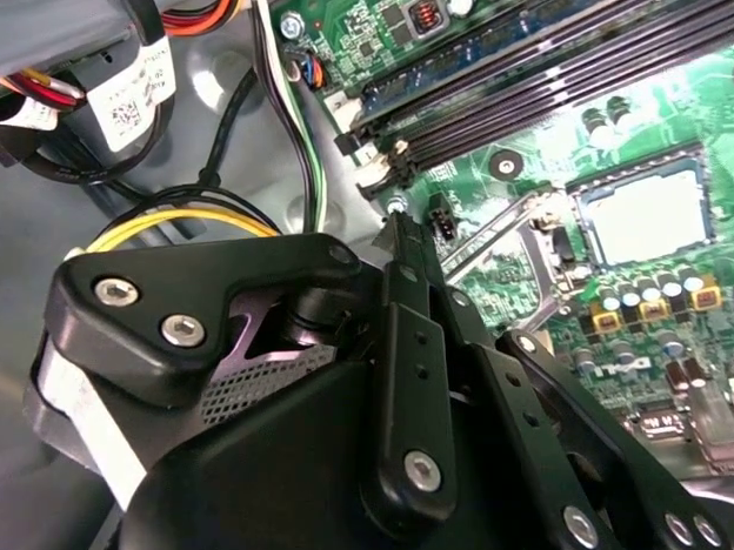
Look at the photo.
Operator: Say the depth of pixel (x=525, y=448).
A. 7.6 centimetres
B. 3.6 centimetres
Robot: A
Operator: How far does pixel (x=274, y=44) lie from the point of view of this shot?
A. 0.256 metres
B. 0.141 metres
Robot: B
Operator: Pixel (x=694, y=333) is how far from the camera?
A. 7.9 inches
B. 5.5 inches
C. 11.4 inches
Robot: A
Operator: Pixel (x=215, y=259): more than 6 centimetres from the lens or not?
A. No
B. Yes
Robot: B
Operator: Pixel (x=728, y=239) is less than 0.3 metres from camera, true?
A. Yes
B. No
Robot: A
